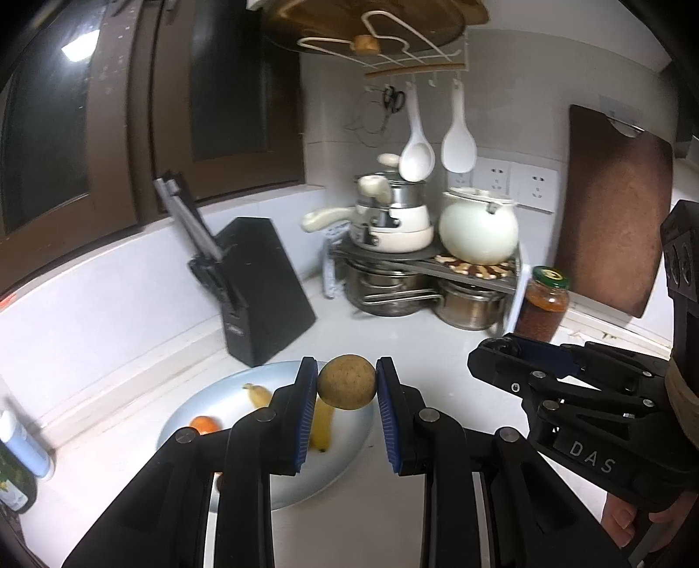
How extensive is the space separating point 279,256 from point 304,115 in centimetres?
38.6

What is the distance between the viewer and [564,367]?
0.115m

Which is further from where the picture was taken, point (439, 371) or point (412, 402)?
point (439, 371)

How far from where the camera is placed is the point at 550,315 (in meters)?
0.369

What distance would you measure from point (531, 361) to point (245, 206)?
476 millimetres

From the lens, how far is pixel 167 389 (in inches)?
14.63

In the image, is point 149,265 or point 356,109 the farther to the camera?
point 356,109

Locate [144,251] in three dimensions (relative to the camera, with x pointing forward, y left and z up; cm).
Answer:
(32.1, 30.6, 6.9)

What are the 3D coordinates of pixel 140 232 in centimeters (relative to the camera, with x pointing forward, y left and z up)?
(32.4, 32.6, 10.3)

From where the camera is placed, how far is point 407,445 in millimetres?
69

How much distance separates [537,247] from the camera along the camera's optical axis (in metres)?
0.472

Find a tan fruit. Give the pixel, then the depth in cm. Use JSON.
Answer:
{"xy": [347, 382], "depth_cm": 10.8}

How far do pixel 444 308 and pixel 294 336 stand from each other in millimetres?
297

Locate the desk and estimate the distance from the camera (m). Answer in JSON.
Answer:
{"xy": [393, 332], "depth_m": 0.507}

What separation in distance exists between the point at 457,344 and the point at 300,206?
41.9 cm

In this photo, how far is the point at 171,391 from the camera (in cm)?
36.8

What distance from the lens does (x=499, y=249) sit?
1.364 ft

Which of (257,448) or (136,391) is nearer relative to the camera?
(257,448)

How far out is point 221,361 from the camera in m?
0.440
